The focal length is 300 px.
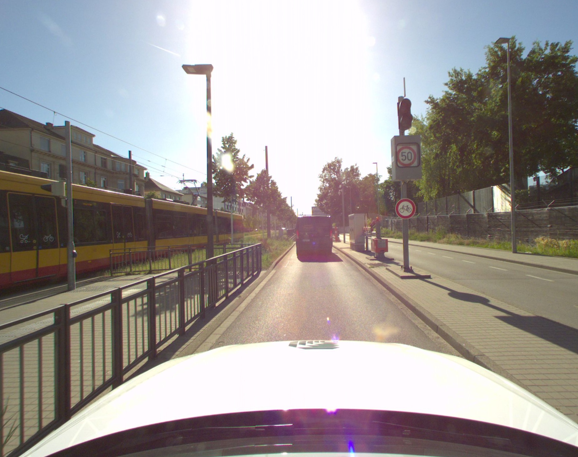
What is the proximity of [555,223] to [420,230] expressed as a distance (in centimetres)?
1688

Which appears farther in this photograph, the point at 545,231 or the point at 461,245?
the point at 461,245

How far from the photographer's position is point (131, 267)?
1277cm

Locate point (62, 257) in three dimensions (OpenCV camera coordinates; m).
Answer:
(-7.09, 0.89, 10.07)

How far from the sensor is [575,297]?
575 centimetres

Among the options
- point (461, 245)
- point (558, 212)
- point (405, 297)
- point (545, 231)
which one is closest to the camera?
point (405, 297)

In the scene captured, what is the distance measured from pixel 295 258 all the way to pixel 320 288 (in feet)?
23.1

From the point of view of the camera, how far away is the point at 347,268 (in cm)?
1053

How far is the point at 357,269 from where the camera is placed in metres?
10.3

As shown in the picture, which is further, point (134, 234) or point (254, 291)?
point (134, 234)

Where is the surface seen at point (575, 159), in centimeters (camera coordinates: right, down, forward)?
(2049, -485, 2003)

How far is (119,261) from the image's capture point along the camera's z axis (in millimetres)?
13234

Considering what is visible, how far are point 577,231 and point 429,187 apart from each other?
38083 mm

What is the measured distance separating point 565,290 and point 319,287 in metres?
5.64

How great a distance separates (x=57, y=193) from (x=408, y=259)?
1259 cm

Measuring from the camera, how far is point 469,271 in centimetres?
948

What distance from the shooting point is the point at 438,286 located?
21.1ft

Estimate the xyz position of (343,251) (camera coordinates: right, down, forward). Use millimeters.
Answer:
(3248, 1338, 17544)

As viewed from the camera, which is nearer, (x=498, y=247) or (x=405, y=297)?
(x=405, y=297)

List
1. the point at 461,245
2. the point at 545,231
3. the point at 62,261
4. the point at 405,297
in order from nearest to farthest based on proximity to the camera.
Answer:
the point at 405,297 < the point at 62,261 < the point at 545,231 < the point at 461,245

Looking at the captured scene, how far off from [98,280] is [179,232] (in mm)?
9403

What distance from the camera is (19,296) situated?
26.1 ft

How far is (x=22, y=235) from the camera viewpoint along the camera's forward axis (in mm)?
8936
